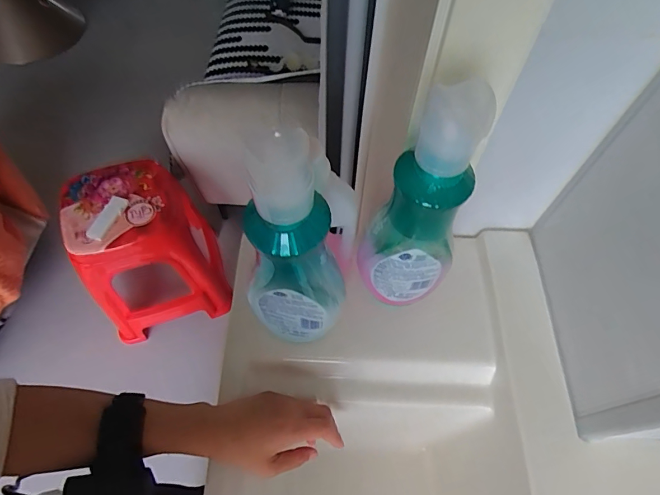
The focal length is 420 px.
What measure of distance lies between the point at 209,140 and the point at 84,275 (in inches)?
18.65

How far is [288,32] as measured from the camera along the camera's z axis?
1496 mm

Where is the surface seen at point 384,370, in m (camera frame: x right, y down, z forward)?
(0.063, 0.142, 0.484)

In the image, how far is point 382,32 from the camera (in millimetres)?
602

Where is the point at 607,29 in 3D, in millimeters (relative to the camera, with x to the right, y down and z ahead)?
(213, -167, 322)

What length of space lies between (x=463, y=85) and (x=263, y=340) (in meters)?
0.343

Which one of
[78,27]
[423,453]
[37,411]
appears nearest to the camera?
[37,411]

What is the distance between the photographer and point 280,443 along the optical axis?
0.396m

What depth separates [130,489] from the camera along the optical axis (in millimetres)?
359

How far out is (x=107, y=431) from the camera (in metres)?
0.376

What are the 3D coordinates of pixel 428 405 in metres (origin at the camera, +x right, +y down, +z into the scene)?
(0.113, 0.181, 0.478)

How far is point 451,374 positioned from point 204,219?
1215mm

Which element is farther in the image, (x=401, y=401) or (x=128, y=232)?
(x=128, y=232)

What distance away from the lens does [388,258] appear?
41.9 cm

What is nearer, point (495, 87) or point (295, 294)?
point (495, 87)

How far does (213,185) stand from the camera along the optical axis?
1303 millimetres

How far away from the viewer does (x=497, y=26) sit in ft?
0.970

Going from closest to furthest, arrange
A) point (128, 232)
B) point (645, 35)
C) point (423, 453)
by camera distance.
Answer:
point (645, 35) → point (423, 453) → point (128, 232)

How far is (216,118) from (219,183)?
0.243 metres

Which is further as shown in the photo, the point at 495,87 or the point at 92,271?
the point at 92,271

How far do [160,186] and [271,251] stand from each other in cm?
92.6

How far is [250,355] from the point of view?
486 millimetres

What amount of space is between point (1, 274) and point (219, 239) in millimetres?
659
